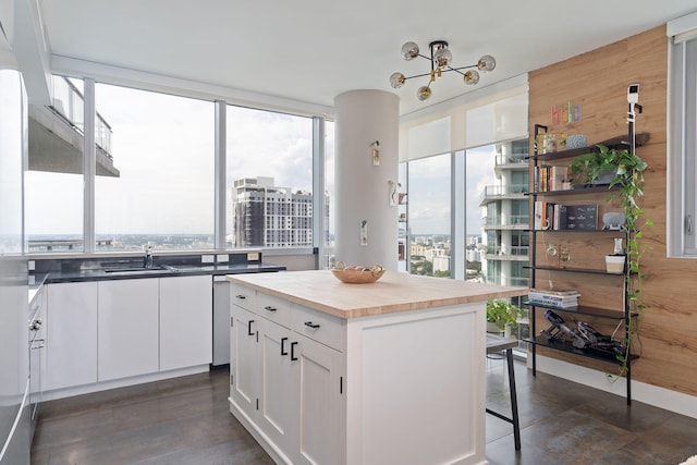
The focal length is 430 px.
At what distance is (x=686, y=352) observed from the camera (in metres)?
2.91

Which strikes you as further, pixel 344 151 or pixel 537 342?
pixel 344 151

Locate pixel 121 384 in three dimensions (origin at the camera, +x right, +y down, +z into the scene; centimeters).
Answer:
(-178, 120, 339)

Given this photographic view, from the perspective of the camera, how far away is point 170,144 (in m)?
4.26

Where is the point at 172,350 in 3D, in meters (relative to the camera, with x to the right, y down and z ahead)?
(-1.45, 0.97, 3.55)

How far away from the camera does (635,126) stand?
317 cm

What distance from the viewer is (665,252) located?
3.01m

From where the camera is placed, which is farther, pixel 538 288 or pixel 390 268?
pixel 390 268

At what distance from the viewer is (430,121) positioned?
5039mm

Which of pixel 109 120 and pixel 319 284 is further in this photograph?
pixel 109 120

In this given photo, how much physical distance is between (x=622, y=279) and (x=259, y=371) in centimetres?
275

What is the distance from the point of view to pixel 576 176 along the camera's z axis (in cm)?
353

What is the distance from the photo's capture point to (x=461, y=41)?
3342 millimetres

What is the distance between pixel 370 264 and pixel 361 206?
615 millimetres

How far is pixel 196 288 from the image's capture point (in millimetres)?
3689

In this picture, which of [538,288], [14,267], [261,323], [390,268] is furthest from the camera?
[390,268]

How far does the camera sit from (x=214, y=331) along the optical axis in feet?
12.4

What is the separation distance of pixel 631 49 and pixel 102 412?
180 inches

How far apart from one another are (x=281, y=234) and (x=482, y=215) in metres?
2.22

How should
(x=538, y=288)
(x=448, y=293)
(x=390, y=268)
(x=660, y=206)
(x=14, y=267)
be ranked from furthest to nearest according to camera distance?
1. (x=390, y=268)
2. (x=538, y=288)
3. (x=660, y=206)
4. (x=448, y=293)
5. (x=14, y=267)

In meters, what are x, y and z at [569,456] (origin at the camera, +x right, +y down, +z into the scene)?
(1.19, 1.21, 2.34)

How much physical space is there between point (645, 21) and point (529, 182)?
146cm

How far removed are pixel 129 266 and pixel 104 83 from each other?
1673mm
